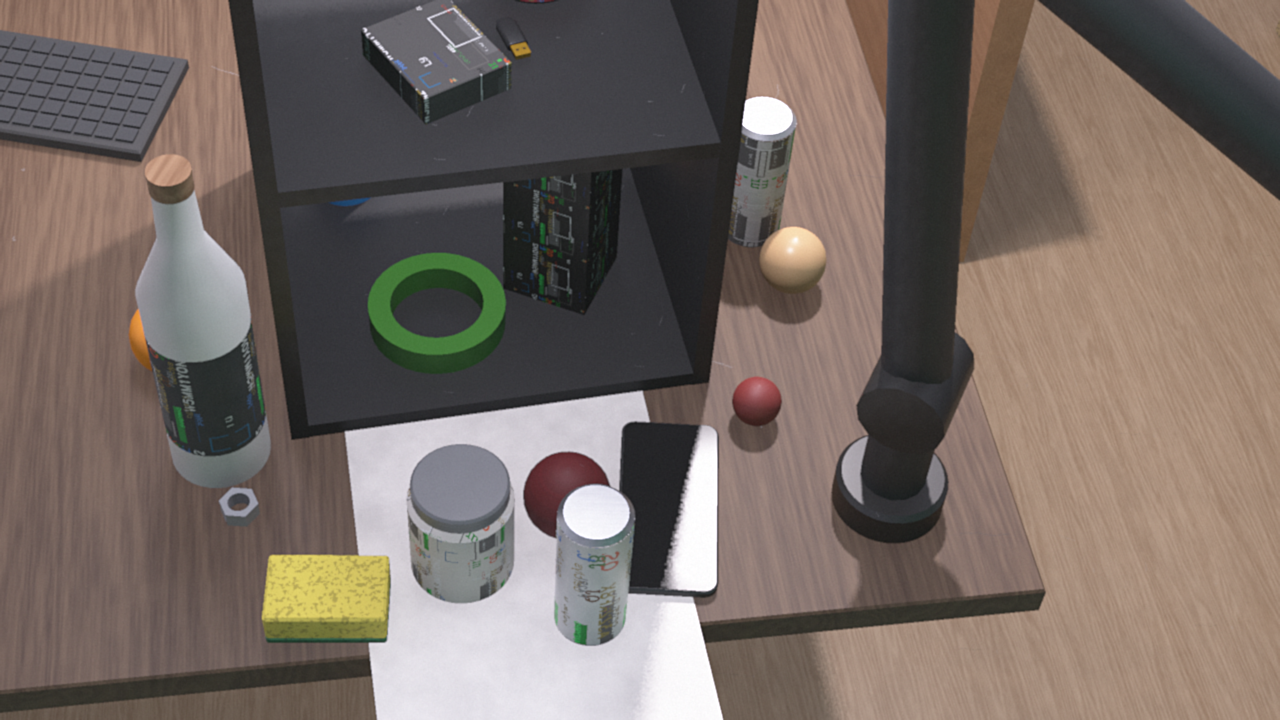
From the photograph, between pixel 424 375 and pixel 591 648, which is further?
pixel 424 375

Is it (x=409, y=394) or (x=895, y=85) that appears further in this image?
(x=409, y=394)

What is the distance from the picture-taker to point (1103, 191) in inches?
107.01

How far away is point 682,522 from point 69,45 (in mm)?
760

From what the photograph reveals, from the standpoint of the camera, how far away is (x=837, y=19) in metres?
1.837

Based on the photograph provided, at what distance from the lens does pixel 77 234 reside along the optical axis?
1595 millimetres

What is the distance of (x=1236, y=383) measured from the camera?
2492mm

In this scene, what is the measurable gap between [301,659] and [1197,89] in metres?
0.728

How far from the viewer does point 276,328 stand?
1364 millimetres

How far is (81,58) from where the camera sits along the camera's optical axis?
1715 mm

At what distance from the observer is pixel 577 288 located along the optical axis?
5.000ft

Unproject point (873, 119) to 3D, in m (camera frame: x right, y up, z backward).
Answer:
(0.219, 0.225, -1.745)

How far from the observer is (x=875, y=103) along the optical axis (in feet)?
5.772

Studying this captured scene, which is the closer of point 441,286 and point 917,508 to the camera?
point 917,508

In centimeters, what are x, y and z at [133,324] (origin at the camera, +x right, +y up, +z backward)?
(-39.9, 2.8, -146.8)

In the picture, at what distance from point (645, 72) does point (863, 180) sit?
387mm

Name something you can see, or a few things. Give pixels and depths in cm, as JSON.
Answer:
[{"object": "sponge", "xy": [327, 599], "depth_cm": 133.4}, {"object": "box", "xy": [436, 60], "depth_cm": 132.0}]

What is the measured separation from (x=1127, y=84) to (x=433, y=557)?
6.155ft
